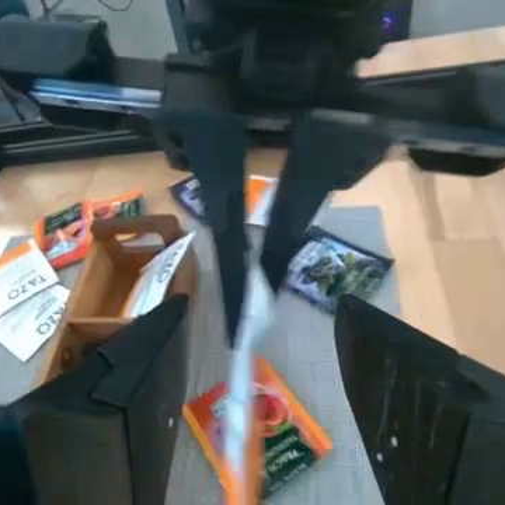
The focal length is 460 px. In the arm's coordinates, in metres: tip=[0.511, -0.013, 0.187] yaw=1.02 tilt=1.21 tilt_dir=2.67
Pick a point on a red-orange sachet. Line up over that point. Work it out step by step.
Red-orange sachet: pixel (278, 431)
Going straight down, the gripper lands: below the picture
Gap right in the picture: about -0.010 m
Gap up in the picture: about 0.063 m
Picture right, in the arm's axes = (cos(yaw), sin(yaw)) = (cos(1.02), sin(1.02)) = (0.523, 0.852)
Picture up, in the arm's axes = (-sin(yaw), cos(yaw)) = (-0.852, 0.523)
Move = gap right * picture right + gap up * picture up = -0.010 * (0.523, 0.852) + 0.063 * (-0.852, 0.523) = (-0.059, 0.024) m
New position = tip + move = (0.511, -0.013) + (-0.059, 0.024) = (0.452, 0.011) m
Distance to move = sqrt((-0.059)^2 + 0.024^2) = 0.064 m
Lined up before the move (within 0.02 m)? 0.064 >= 0.02, so no
